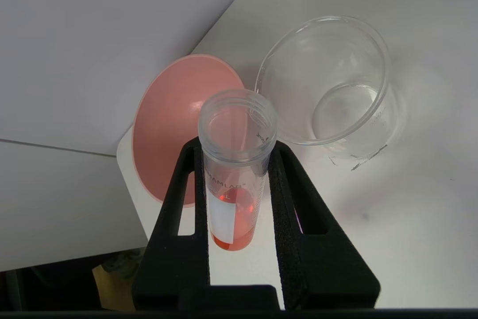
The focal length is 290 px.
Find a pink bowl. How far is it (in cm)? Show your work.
Pixel: (199, 75)
Edge pixels: (136, 170), (216, 58)
Size in pixels = √((216 − 136)² + (170 − 58)²) = 138 px
Real size ≈ 14.4 cm
Distance = focal length × real size ÷ size in pixels = 290 × 14.4 ÷ 138 = 30.3 cm
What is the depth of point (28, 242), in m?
0.56
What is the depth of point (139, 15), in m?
0.31
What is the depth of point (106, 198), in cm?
57.8
